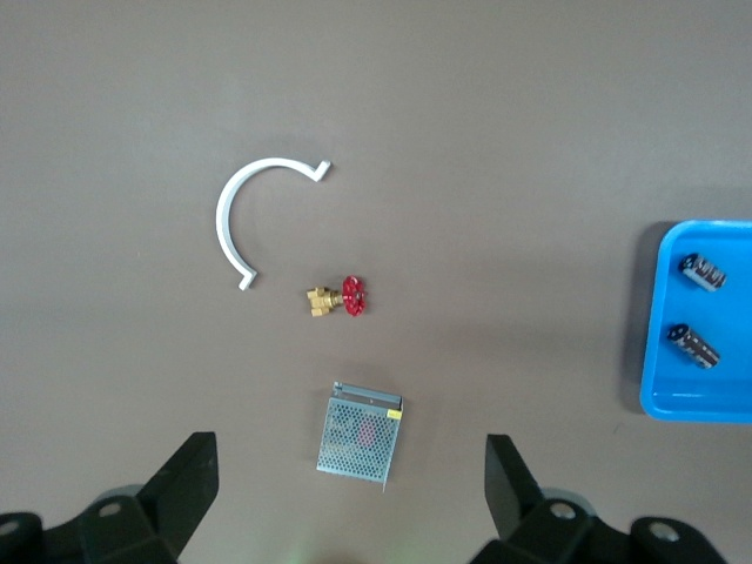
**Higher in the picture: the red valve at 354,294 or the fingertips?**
In the picture, the red valve at 354,294 appears higher than the fingertips.

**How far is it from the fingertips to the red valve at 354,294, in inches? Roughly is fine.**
16 in from the fingertips.

